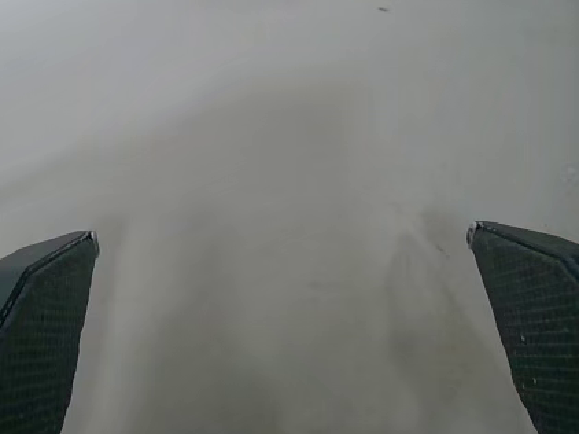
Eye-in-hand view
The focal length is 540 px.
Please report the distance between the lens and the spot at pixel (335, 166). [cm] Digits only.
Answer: 14.5
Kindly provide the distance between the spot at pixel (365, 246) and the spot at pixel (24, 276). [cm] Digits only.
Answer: 8.0
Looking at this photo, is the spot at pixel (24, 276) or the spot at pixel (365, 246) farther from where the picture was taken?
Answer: spot at pixel (365, 246)
